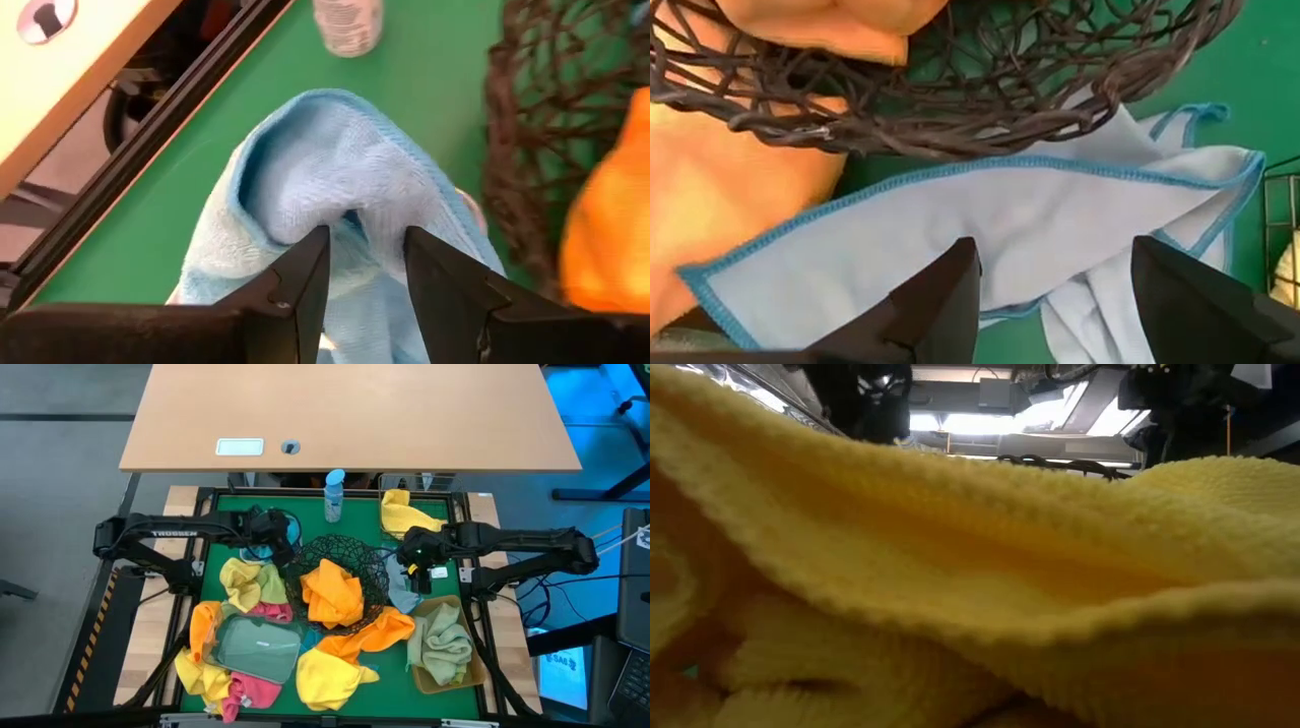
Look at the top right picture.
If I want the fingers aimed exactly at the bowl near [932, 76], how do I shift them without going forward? Left by 5.7 centimetres; up by 2.7 centimetres
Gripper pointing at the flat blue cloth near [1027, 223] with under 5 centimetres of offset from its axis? Yes
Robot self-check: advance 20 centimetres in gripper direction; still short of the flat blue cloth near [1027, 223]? No
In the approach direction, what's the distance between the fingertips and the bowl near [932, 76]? 16.7 centimetres
